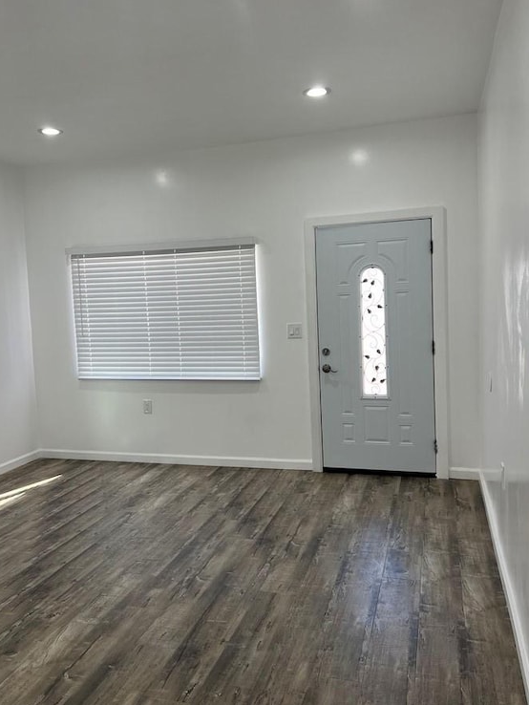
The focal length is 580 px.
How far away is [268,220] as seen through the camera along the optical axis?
4.69 meters

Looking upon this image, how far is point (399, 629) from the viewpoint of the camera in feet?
8.28

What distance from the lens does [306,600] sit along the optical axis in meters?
2.78

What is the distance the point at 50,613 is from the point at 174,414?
2452mm

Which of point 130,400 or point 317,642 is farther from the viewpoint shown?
point 130,400

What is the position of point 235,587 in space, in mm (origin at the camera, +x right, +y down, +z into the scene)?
(-146, 1169, 2937)

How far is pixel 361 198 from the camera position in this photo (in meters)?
4.46

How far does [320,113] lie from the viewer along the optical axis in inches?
157

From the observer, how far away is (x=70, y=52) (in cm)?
286

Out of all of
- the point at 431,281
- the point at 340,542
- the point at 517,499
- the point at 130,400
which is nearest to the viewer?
the point at 517,499

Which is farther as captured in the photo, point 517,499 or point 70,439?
point 70,439

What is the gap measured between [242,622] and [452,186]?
327 cm

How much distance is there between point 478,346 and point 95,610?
120 inches

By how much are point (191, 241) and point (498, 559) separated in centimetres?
327

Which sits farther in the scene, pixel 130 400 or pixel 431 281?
pixel 130 400

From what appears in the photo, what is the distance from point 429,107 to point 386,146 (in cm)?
46

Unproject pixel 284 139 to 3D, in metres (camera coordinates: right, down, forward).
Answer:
(0.15, -1.68, 4.57)

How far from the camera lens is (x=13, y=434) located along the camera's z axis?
5210 millimetres

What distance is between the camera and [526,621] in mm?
2130

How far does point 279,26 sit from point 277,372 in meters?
2.71

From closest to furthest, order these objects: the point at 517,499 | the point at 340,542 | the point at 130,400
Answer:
the point at 517,499 < the point at 340,542 < the point at 130,400

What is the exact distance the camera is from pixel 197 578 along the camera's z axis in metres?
3.04

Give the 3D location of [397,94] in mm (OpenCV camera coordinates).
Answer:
(846, -1641, 3669)
